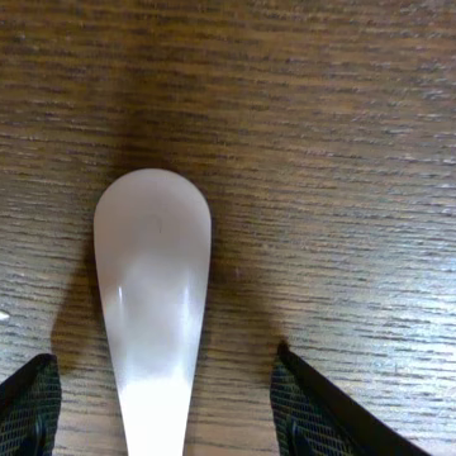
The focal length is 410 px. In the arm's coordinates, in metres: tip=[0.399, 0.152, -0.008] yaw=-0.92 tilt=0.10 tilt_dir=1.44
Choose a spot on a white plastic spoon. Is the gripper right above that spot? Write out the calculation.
White plastic spoon: at (152, 291)
Spot straight below the gripper: (165, 374)
Gap right in the image ~ -0.001 m
Gap up in the image ~ 0.026 m
Image right, in the arm's axes = (cos(yaw), sin(yaw)) = (cos(-0.92), sin(-0.92)) = (0.606, -0.796)
Image up, in the arm's axes = (-sin(yaw), cos(yaw)) = (0.796, 0.606)
Move = gap right * image right + gap up * image up = -0.001 * (0.606, -0.796) + 0.026 * (0.796, 0.606) = (0.020, 0.017) m
Target = tip + move = (0.399, 0.152) + (0.020, 0.017) = (0.419, 0.169) m
Distance to move = sqrt(0.020**2 + 0.017**2) = 0.026 m
Lined up (within 0.02 m)? 0.026 >= 0.02, so no
